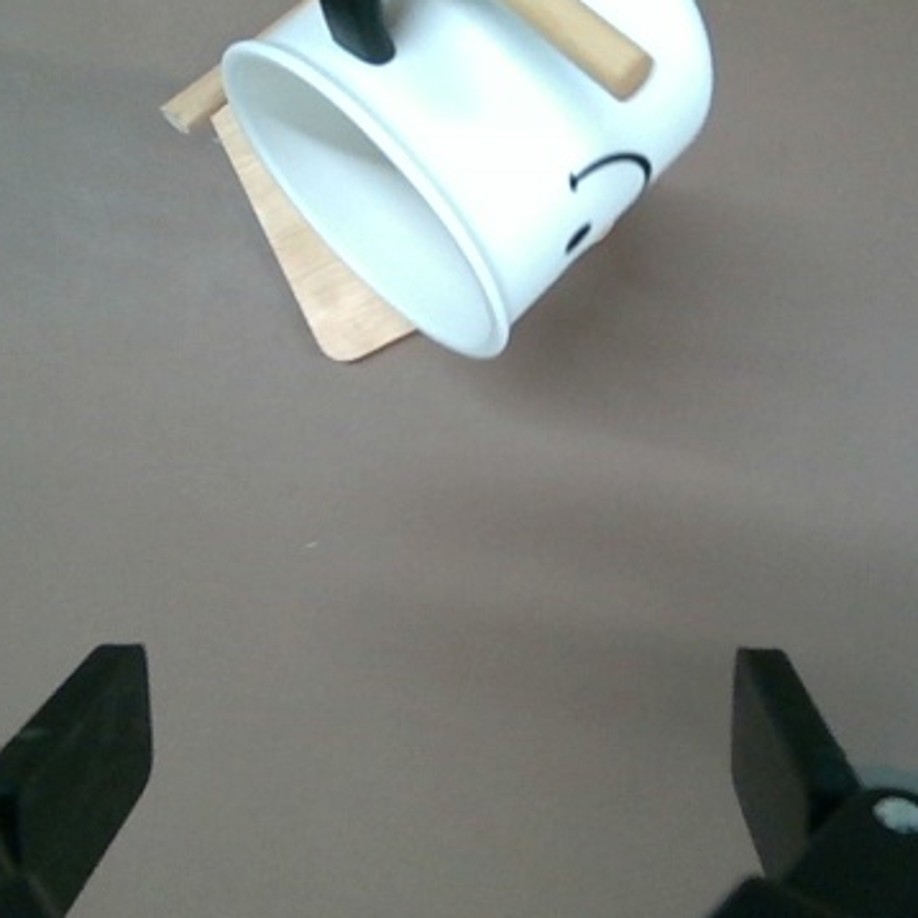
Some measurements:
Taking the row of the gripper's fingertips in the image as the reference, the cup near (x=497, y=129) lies above it.
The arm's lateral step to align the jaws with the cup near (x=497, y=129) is 0.009 meters to the right.
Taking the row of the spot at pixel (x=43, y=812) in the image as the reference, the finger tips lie above it.
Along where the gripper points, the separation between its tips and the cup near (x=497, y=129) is 0.054 meters.
